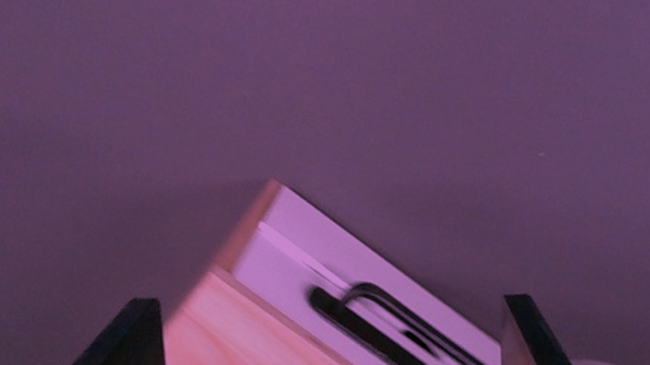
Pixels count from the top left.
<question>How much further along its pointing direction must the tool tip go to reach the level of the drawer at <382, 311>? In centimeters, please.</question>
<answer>26.1</answer>
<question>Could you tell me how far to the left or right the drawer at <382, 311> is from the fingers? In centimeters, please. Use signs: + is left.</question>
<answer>-1.8</answer>
